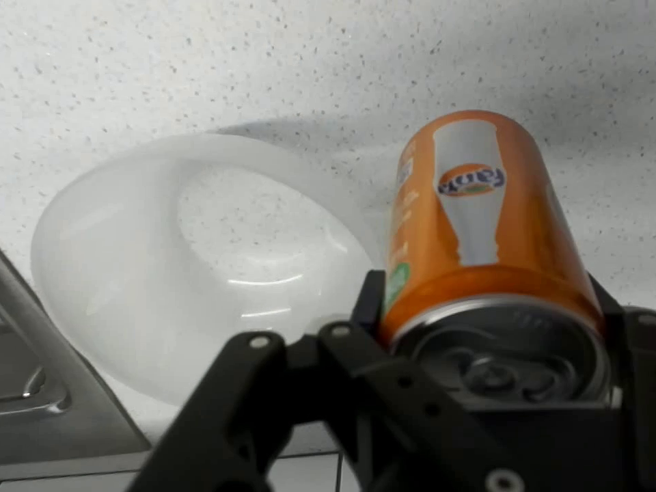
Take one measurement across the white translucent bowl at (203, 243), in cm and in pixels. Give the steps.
Actual size ≈ 19.2 cm
Opposite edges: (58, 326), (338, 182)
Apparent size = √((338 − 58)² + (326 − 182)²) = 315 px
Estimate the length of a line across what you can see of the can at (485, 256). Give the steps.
Actual size ≈ 5.3 cm
Opposite edges: (388, 258), (579, 255)
Apparent size = √((579 − 388)² + (258 − 255)²) = 191 px
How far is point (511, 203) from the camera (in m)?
0.142
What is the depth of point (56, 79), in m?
0.298
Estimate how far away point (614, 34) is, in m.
0.278
